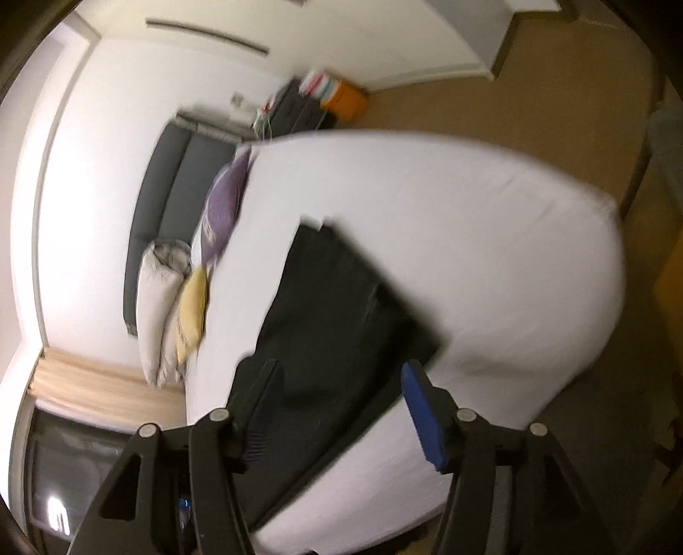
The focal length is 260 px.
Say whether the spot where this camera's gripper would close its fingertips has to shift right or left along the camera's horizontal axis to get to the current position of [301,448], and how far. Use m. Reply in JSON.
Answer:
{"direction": "left", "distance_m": 0.034}

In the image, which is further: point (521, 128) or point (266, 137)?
point (266, 137)

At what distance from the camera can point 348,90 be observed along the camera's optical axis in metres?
1.290

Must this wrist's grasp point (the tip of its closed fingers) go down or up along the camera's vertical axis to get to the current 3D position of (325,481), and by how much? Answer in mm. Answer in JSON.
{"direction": "down", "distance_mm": 112}

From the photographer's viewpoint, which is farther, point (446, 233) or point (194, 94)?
point (194, 94)

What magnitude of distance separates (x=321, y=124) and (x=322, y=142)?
1.569 metres

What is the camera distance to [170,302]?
1512mm

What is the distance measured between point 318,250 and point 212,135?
197.8 centimetres

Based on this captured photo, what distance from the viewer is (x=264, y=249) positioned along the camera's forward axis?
1.336 ft

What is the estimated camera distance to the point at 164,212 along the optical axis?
1646mm

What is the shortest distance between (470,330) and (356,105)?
1742 mm

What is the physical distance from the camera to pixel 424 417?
0.273 feet

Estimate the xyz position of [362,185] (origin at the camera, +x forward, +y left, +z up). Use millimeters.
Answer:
(213, -19, 93)

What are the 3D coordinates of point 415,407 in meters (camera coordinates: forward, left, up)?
(0.093, -0.030, -0.046)

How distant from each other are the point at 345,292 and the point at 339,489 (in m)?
0.152

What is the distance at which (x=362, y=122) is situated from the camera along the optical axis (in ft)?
4.367

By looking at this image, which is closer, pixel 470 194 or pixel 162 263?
pixel 470 194

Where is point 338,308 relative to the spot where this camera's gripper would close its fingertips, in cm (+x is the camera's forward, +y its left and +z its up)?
(7.3, 0.3, 2.4)

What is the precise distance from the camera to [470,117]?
2.334 feet

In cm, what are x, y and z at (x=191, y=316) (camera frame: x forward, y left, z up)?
(106.9, 69.4, -11.4)

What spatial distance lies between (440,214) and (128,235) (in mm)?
2448

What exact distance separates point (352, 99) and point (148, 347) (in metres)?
2.213

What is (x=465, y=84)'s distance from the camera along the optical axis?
0.731 metres

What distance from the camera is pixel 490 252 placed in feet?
0.364

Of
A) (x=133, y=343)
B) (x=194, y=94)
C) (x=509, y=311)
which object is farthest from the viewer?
(x=133, y=343)

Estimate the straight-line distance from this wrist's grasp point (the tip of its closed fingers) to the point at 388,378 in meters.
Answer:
0.036

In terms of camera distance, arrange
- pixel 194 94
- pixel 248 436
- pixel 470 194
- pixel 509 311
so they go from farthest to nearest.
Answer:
1. pixel 194 94
2. pixel 470 194
3. pixel 509 311
4. pixel 248 436
